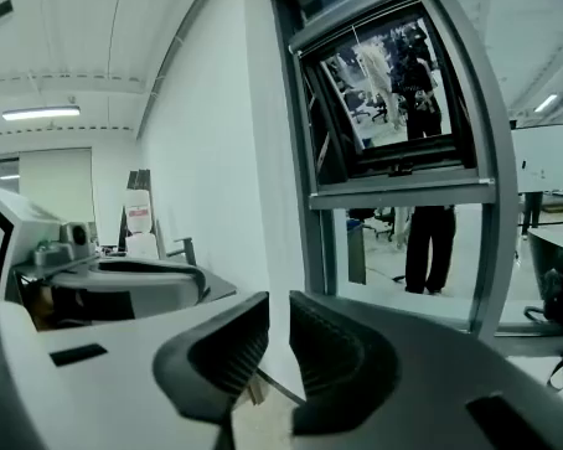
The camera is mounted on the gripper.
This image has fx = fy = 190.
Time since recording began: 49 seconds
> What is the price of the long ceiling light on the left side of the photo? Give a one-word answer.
Unknown
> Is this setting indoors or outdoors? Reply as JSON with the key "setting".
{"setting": "indoors"}
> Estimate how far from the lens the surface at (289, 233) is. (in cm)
86 centimetres.
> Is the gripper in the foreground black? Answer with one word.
Yes
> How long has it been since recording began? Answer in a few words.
49 seconds
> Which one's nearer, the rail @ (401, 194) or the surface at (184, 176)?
The rail @ (401, 194).
